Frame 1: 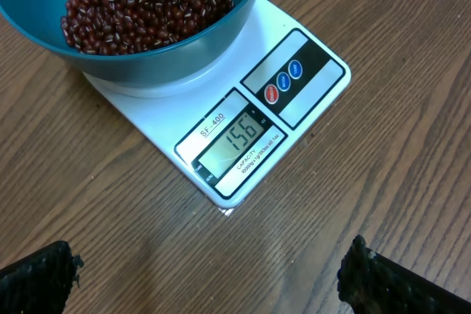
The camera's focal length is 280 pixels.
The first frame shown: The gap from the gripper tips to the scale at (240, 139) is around 128mm.
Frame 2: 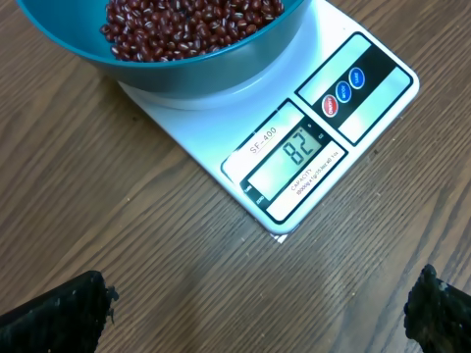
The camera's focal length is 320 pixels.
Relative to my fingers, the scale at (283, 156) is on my right.
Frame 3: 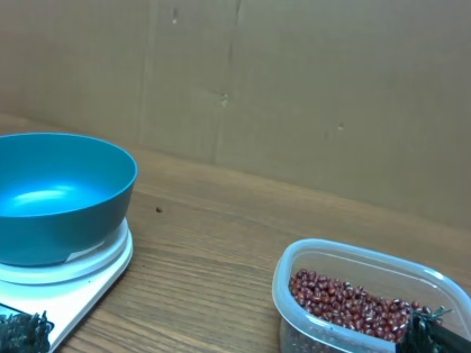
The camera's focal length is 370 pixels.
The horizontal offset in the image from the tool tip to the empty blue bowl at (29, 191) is 212mm left.
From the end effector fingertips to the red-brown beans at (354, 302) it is 252mm.
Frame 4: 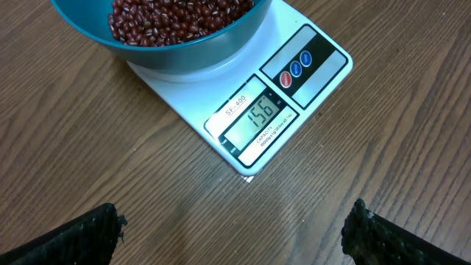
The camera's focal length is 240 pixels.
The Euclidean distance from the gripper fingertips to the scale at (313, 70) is 172mm.
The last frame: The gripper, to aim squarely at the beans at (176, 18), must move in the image up.
